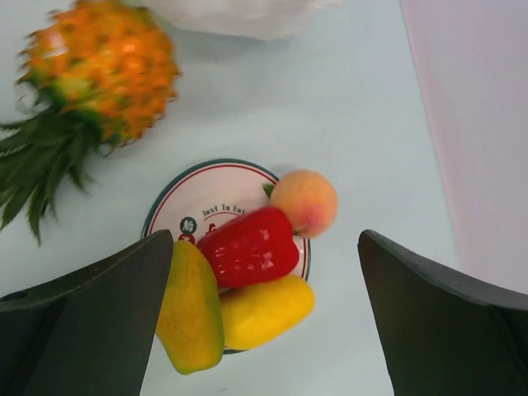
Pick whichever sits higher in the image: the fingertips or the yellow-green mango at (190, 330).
The fingertips are higher in the image.
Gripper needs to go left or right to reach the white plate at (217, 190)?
Confirmed: left.
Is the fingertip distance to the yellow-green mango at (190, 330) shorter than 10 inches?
Yes.
